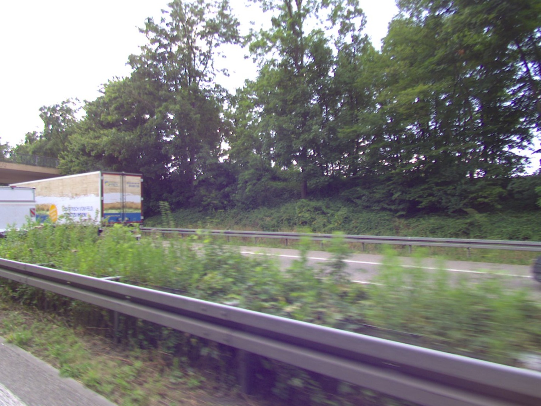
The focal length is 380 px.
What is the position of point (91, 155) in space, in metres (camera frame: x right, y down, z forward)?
(-16.38, -4.25, 33.57)

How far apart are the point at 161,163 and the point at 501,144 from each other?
24334 millimetres

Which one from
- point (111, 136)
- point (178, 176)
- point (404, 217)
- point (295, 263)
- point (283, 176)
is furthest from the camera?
point (178, 176)

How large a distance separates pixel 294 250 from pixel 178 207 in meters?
18.0

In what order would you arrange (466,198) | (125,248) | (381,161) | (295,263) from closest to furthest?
(125,248) → (295,263) → (466,198) → (381,161)

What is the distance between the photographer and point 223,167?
95.4 feet

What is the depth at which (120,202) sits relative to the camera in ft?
59.6

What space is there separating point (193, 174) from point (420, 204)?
775 inches

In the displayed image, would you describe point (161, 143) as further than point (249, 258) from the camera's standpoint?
Yes

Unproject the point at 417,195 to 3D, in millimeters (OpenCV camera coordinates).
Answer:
(7121, -351, 19274)

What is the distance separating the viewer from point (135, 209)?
1892cm

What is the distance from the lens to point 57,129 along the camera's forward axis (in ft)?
158

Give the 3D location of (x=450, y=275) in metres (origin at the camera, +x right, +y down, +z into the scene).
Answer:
(4.91, 1.93, 10.94)

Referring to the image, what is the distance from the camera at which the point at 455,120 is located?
22.3m

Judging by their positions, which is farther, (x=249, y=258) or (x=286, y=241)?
(x=286, y=241)

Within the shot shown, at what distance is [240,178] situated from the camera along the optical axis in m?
26.0

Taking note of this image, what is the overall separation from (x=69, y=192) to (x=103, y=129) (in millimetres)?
14745

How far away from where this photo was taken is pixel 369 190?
21.6 metres

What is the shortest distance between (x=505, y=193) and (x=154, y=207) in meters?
16.4

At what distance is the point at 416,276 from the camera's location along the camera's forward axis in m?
10.8

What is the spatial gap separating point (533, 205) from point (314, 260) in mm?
10856

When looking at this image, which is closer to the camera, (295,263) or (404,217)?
(295,263)

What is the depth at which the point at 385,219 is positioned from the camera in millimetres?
20028
